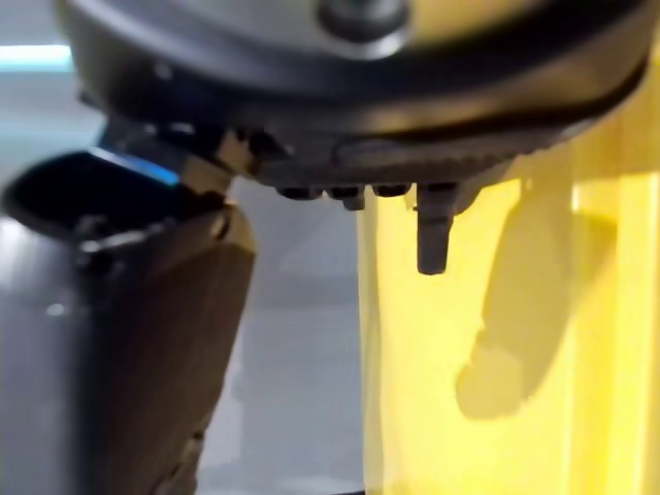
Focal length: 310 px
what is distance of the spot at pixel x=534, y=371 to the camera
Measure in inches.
around 4.5 in
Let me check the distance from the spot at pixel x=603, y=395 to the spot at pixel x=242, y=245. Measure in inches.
around 4.5 in
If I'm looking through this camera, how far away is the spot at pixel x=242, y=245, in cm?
around 6.4 cm
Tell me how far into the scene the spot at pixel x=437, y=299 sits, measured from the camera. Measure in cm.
around 16.3 cm
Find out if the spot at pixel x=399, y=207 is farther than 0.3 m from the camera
no
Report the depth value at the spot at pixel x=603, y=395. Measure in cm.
around 9.4 cm
